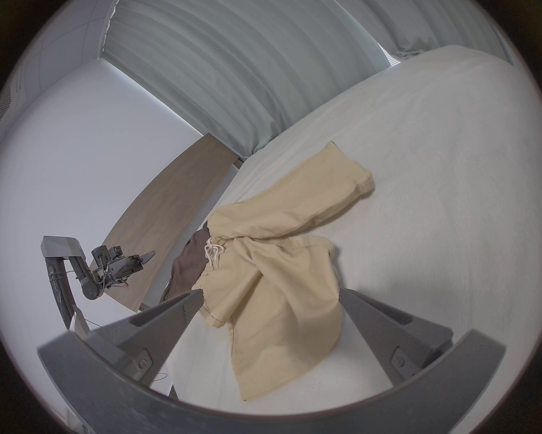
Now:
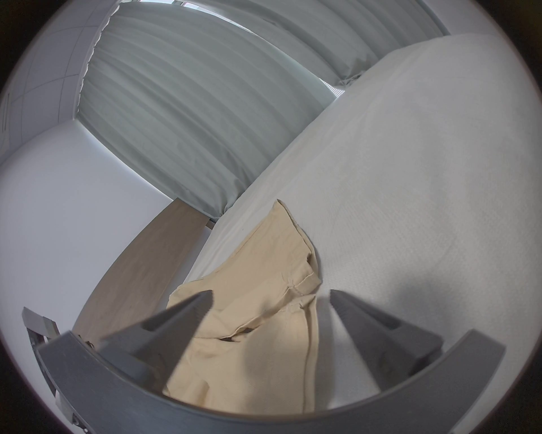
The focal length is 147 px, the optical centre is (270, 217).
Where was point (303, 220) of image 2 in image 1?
[357, 157]
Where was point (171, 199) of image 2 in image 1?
[201, 134]
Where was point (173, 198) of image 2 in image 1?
[204, 133]
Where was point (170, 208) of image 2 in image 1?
[201, 142]
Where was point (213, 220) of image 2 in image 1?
[241, 159]
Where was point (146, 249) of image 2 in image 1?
[176, 178]
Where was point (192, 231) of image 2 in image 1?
[220, 167]
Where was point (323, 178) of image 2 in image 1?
[375, 132]
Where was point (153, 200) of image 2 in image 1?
[184, 134]
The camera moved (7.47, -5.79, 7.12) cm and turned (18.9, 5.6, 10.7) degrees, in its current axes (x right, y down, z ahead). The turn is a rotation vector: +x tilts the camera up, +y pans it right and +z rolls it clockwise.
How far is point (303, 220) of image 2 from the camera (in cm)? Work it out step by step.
Match in image 1: (357, 157)
Lens distortion: too large to triangulate
Estimated depth ≈ 21.1 cm
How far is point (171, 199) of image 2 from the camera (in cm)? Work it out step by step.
Match in image 1: (201, 134)
Lens distortion: too large to triangulate
Estimated depth ≈ 128.3 cm
